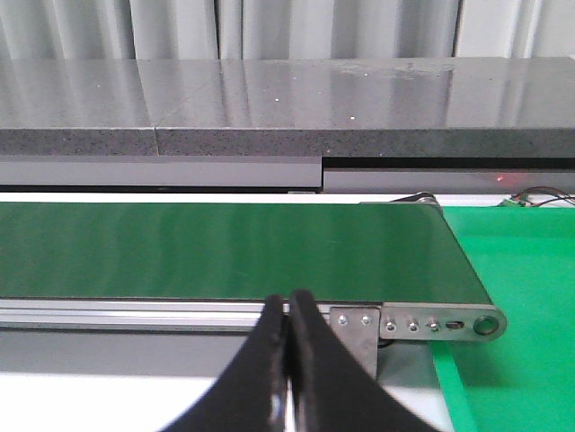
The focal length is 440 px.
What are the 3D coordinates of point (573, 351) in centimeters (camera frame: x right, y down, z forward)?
(22.3, 11.2, 34.4)

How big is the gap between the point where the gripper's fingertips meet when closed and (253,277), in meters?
0.213

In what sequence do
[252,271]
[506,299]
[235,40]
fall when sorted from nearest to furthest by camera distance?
[252,271] < [506,299] < [235,40]

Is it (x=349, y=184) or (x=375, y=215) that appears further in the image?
(x=349, y=184)

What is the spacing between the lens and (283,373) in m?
0.078

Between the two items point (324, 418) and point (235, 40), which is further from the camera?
point (235, 40)

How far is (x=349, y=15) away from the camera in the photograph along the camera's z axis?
3.742ft

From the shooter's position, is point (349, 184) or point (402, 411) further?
point (349, 184)

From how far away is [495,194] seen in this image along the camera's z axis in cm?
60.8

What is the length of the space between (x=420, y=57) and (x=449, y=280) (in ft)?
3.223

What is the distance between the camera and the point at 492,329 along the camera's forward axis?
297mm

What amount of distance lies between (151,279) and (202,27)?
3.195ft

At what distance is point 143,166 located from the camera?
0.616 m

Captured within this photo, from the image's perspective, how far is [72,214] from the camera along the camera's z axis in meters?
0.422

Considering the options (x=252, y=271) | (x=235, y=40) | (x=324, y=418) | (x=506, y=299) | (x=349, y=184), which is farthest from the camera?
(x=235, y=40)

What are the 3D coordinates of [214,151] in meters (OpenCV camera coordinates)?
(-0.094, -0.072, 0.590)

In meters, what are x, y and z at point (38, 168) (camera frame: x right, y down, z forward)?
(-0.345, -0.051, 0.625)

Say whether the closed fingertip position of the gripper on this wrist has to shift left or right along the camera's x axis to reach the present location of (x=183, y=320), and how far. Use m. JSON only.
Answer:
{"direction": "left", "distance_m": 0.074}

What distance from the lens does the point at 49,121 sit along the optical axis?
0.610 meters

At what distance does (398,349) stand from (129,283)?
0.214 meters

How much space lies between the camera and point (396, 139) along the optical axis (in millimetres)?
570

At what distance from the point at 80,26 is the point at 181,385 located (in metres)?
1.156

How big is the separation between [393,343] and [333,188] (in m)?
0.314

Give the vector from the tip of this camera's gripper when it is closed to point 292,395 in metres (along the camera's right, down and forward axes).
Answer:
(-0.001, 0.009, -0.020)

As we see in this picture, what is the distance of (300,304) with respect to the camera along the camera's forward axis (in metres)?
0.104

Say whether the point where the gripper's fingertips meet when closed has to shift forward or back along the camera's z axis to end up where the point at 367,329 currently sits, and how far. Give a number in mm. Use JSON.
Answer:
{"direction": "forward", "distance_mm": 187}

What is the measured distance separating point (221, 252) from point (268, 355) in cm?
28.1
